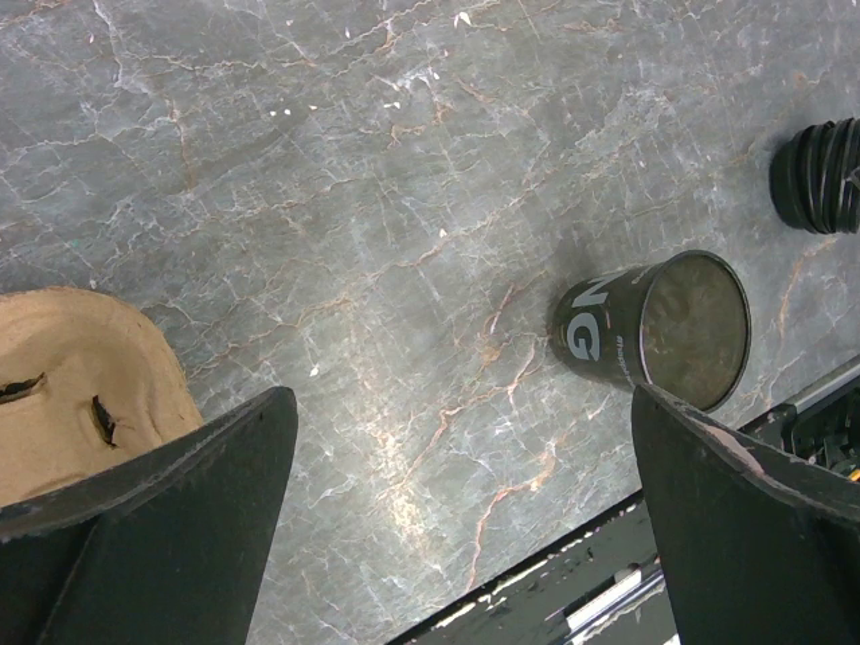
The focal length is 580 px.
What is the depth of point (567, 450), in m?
0.386
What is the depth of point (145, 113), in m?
0.261
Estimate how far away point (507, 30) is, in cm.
35.4
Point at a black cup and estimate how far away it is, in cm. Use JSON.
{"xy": [651, 325], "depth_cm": 29.3}
